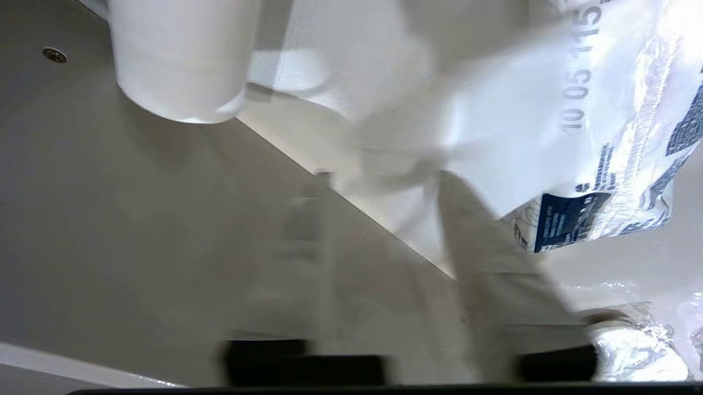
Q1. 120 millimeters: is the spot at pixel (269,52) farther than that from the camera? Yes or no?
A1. Yes

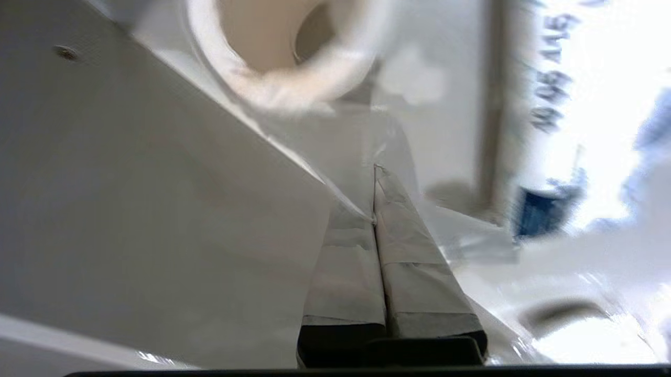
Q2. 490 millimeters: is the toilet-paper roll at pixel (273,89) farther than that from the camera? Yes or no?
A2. No

